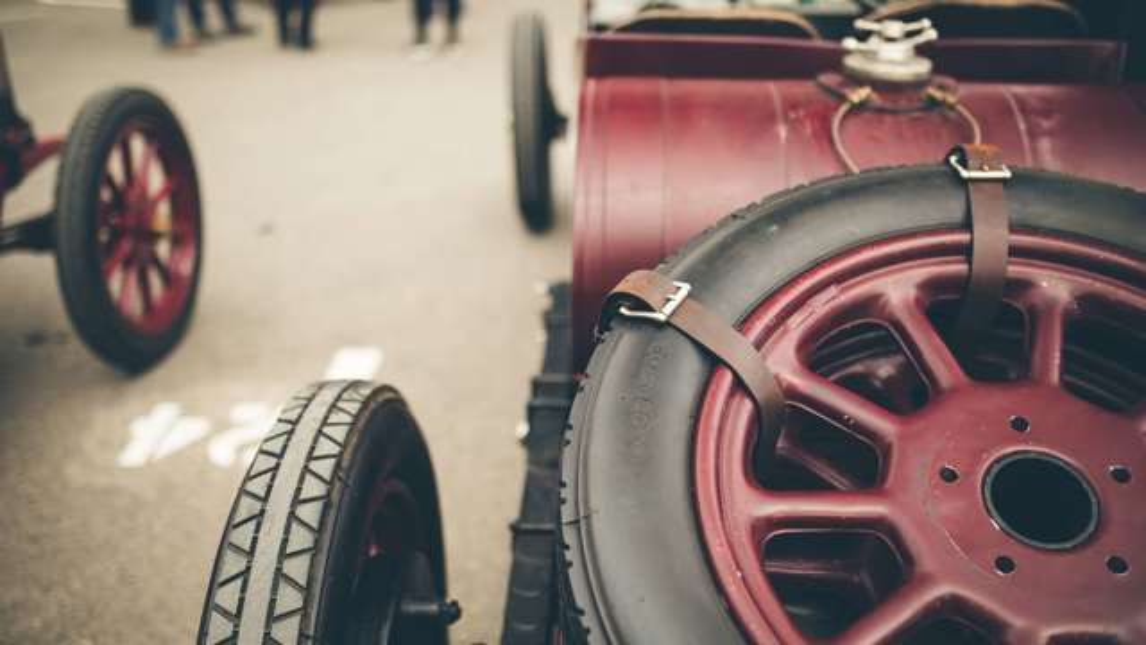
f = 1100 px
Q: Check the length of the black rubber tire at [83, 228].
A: Approx. 72 centimetres.
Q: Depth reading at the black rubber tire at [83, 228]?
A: Approx. 280 centimetres.
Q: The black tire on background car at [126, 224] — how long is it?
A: Approx. 81 centimetres.
